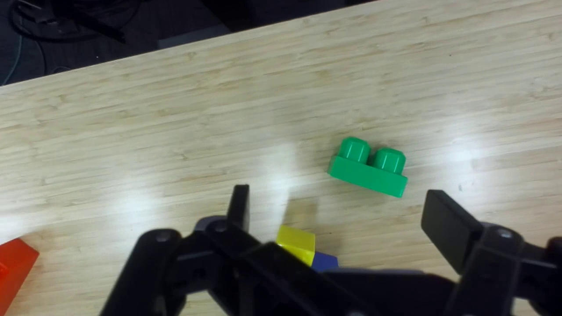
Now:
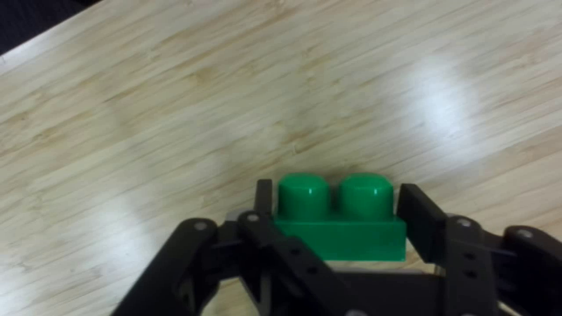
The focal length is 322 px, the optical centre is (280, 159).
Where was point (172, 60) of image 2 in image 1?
[309, 61]
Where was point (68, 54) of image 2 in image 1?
[255, 44]
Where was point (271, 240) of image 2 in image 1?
on the gripper
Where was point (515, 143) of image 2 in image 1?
[492, 156]
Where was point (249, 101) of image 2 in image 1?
[344, 93]
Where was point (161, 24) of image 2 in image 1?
[310, 41]
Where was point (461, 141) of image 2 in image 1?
[460, 147]
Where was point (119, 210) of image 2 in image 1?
[250, 137]
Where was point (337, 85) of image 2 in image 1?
[396, 97]
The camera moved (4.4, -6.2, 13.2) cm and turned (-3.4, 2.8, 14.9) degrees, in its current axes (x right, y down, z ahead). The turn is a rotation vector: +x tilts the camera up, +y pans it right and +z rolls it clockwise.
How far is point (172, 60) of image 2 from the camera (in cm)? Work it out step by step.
Match in image 1: (309, 61)
Lens distortion: small
Corrected for the turn = (309, 61) rotated by (3.4, -2.8, -14.9) degrees = (265, 38)
Disparity in x = 265 - 172 = 93 px
Pixels from centre = 265 - 280 = -15 px
Depth = (focal length × move right - pixels from centre × move ahead) / disparity = (322 × 4.4 - (-15) × 13.2) / 93 = (1416.8 - (-198)) / 93 = 1614.8 / 93 = 17.4 cm
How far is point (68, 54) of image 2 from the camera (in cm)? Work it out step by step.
Match in image 1: (255, 44)
Lens distortion: small
Corrected for the turn = (255, 44) rotated by (3.4, -2.8, -14.9) degrees = (206, 34)
Disparity in x = 206 - 68 = 138 px
Pixels from centre = 206 - 280 = -74 px
Depth = (focal length × move right - pixels from centre × move ahead) / disparity = (322 × 4.4 - (-74) × 13.2) / 138 = (1416.8 - (-976.8)) / 138 = 2393.6 / 138 = 17.3 cm
